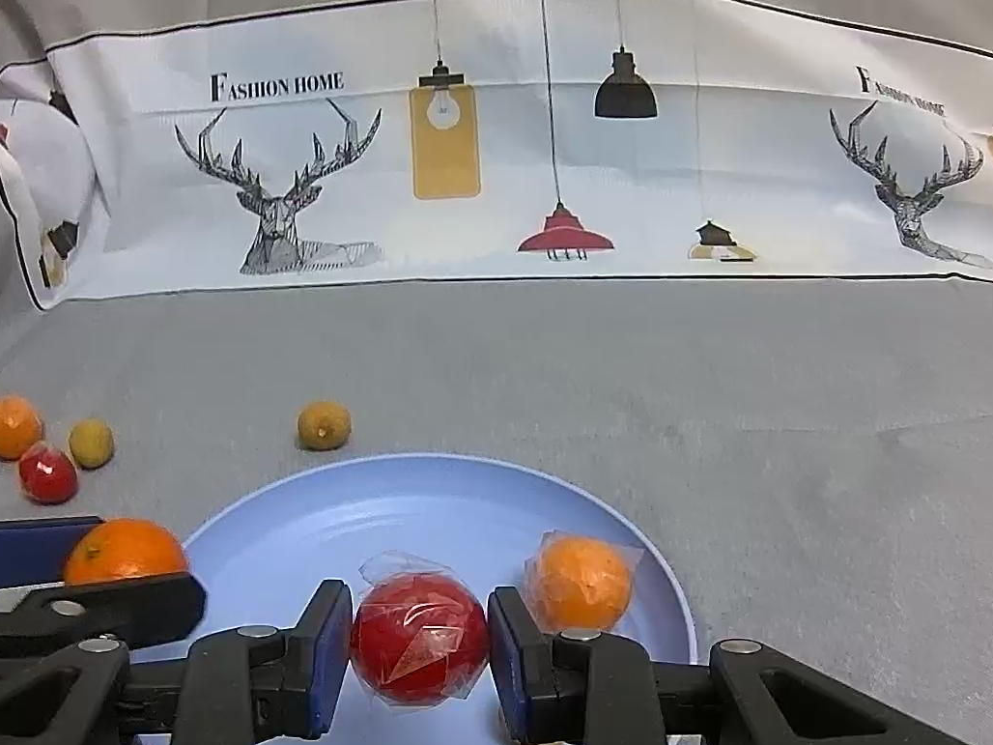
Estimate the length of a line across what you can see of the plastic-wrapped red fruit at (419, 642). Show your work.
Physical size ≈ 2.6 cm
Endpoints: (419, 572), (419, 704)
Size in pixels = 704 − 572 = 132 px
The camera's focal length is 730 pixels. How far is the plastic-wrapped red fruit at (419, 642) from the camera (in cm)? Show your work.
Depth = focal length × physical size / size in pixels = 730 × 2.6 / 132 = 14.4 cm
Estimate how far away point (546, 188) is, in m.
0.622
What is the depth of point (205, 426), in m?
0.404
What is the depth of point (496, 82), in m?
0.602
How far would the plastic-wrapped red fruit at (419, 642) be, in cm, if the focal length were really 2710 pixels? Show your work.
Depth = focal length × physical size / size in pixels = 2710 × 2.6 / 132 = 53.4 cm
